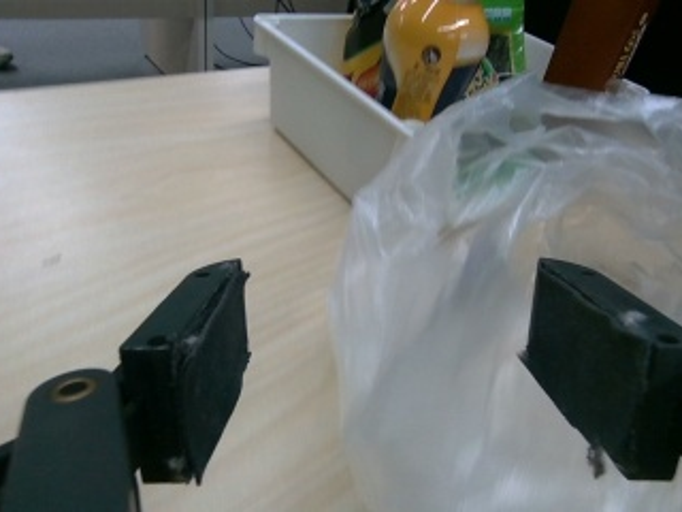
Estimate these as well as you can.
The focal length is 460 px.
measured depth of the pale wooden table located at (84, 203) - 11.2 in
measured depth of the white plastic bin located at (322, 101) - 12.4 in
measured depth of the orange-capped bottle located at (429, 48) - 9.7 in
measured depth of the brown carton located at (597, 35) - 13.8 in
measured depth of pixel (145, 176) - 12.4 in
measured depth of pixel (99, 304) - 9.1 in
